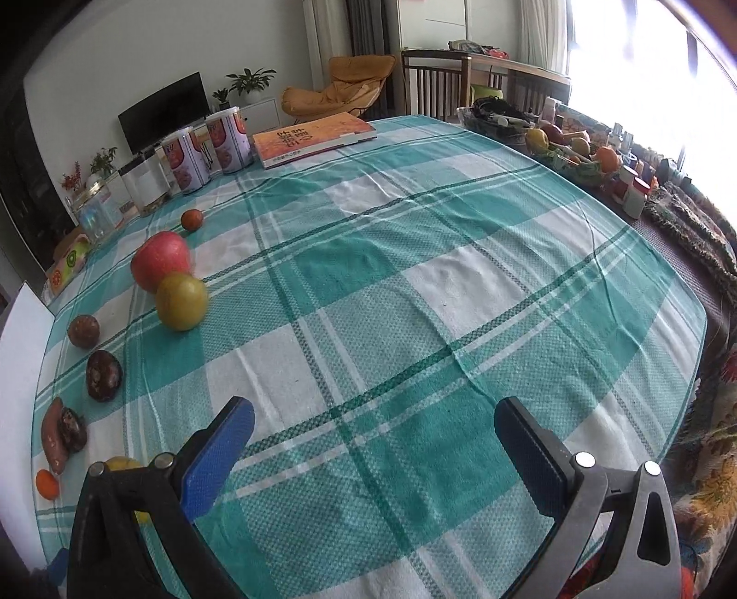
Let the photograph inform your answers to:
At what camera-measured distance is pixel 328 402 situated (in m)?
0.17

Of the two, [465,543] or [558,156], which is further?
[558,156]

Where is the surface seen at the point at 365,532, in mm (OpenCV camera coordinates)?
(-4, 113, 118)

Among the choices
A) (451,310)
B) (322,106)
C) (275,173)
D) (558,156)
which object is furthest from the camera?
(322,106)

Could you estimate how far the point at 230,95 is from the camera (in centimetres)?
174.1

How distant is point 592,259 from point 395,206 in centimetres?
21.8

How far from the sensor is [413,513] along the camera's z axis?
122mm

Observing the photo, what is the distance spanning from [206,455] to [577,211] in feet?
1.36

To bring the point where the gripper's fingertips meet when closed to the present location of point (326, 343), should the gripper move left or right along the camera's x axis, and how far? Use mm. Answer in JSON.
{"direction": "left", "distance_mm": 33}

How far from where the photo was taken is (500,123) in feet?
1.80

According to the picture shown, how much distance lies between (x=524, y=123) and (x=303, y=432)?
2.684 ft

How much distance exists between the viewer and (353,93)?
53.33 inches

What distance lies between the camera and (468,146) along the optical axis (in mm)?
398

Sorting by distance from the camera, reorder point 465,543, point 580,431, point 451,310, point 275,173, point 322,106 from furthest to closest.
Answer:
point 322,106
point 275,173
point 451,310
point 580,431
point 465,543

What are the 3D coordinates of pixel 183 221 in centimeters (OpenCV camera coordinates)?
(-24.8, -12.5, 29.5)

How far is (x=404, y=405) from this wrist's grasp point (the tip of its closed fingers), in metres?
0.04

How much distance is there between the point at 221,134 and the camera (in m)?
0.35

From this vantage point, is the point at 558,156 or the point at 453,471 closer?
the point at 453,471

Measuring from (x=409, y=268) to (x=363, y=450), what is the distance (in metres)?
0.14

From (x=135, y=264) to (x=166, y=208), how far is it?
0.880 feet

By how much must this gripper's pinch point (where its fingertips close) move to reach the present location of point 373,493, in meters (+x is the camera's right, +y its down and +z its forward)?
(-0.001, 0.058, 0.002)

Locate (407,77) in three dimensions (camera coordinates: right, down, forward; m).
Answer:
(0.271, -1.849, 1.598)

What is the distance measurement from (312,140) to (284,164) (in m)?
0.07

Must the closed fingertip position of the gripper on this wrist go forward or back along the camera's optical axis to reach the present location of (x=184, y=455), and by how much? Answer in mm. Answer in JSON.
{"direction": "back", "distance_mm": 65}

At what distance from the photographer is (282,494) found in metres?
0.13

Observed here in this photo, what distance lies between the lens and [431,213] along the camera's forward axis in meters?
0.28

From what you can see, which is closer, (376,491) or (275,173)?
(376,491)
